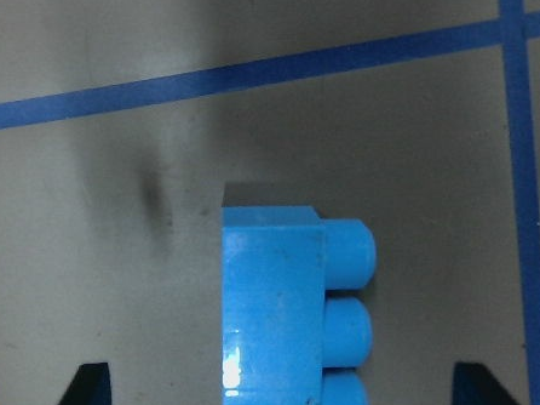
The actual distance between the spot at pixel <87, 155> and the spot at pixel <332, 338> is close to 12 cm.
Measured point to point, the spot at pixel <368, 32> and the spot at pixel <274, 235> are 9 cm apart.
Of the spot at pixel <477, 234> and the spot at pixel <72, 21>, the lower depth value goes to the spot at pixel <72, 21>.
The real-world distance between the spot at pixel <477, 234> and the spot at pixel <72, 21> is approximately 18 cm.
